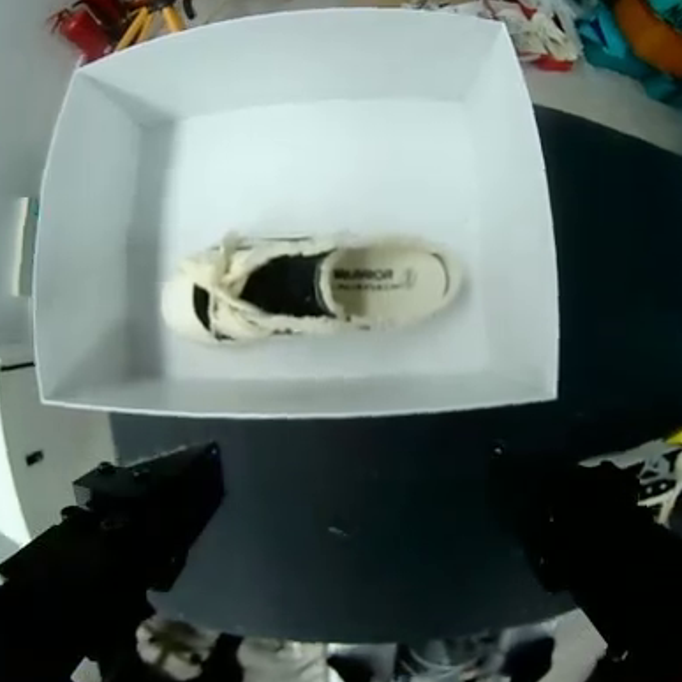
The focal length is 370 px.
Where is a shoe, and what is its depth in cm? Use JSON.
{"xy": [244, 291], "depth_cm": 29.2}
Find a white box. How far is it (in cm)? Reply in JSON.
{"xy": [362, 124], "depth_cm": 34.7}
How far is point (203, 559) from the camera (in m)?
0.35
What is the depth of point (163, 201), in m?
0.35
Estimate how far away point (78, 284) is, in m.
0.26
